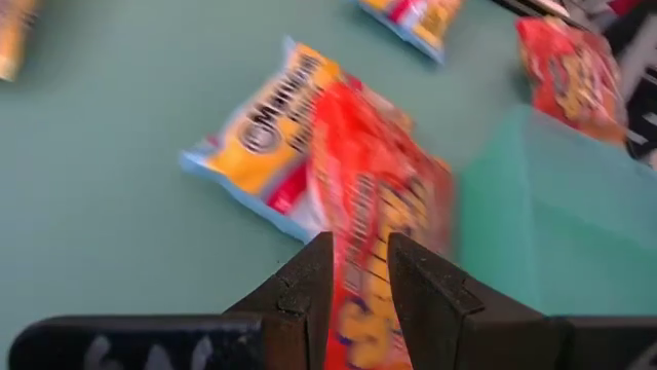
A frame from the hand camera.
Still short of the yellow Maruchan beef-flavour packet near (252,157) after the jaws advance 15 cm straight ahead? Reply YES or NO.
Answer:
NO
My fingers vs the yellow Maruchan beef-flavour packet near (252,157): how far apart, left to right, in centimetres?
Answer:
left by 5.3 cm
